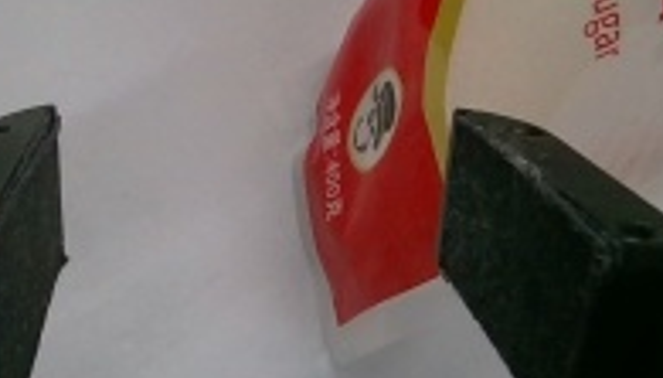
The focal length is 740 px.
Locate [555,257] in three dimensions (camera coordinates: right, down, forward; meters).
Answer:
(0.023, 0.007, 0.084)

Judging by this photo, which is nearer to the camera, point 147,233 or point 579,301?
point 579,301

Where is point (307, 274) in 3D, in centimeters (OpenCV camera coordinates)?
(-0.7, 2.1, 18.5)

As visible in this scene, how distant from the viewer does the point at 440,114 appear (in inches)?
5.59

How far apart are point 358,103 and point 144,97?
0.05 m

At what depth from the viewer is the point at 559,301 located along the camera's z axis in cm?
8.3

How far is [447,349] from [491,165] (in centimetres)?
10.7

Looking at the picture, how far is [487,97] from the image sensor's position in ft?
0.41

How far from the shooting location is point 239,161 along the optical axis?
187mm

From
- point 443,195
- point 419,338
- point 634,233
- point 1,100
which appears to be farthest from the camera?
point 419,338

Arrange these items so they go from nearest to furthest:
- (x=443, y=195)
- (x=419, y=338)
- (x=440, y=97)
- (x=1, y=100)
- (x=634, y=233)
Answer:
(x=634, y=233)
(x=443, y=195)
(x=440, y=97)
(x=1, y=100)
(x=419, y=338)

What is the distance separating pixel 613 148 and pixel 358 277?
68 mm

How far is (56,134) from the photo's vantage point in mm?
100

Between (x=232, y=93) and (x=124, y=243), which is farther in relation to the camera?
(x=232, y=93)

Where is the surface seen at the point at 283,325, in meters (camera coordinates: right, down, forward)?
(-0.012, 0.032, 0.176)

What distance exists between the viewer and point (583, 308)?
79 millimetres

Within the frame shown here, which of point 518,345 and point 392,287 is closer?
point 518,345

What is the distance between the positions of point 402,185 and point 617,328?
7.2 cm

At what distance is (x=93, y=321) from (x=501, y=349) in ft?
0.31

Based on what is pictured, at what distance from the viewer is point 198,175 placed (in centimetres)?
18.1

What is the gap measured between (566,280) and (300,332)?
0.10 metres

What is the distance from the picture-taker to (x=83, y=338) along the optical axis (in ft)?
0.50

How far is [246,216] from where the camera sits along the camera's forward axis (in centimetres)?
18.2
